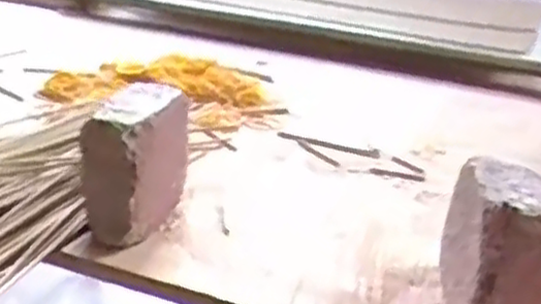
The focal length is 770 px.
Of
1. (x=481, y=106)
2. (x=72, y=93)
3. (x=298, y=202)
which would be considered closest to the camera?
(x=298, y=202)

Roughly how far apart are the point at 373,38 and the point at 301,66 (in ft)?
0.470

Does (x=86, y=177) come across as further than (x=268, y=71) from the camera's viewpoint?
No

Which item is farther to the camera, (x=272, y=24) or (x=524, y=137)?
(x=272, y=24)

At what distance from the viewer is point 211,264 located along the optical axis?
21.94 inches

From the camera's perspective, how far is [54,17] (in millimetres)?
1173

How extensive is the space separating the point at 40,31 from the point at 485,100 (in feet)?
2.038

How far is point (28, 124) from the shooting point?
75.6cm

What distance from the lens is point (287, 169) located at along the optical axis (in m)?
0.727

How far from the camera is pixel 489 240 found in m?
0.458

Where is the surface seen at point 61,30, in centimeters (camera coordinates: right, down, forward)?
(-30.3, -17.7, 111.2)

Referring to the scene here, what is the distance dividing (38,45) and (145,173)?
56.2 centimetres

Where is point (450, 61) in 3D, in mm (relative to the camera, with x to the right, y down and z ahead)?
(269, -136, 1174)

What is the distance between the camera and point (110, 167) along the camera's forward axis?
53.0 cm

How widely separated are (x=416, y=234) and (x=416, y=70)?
0.658 m

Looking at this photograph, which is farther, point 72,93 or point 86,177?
point 72,93

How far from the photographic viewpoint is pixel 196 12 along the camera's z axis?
1.277 metres

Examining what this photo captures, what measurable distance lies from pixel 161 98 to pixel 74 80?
1.132 ft

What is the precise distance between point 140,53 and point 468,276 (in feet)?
2.335

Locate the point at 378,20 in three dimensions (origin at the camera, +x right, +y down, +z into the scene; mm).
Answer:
(201, -247, 1461)

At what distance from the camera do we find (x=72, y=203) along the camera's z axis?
0.567 meters

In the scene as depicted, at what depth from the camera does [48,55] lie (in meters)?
1.010

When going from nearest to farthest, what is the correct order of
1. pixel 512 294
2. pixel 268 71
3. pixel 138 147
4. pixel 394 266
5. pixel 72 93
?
pixel 512 294
pixel 138 147
pixel 394 266
pixel 72 93
pixel 268 71
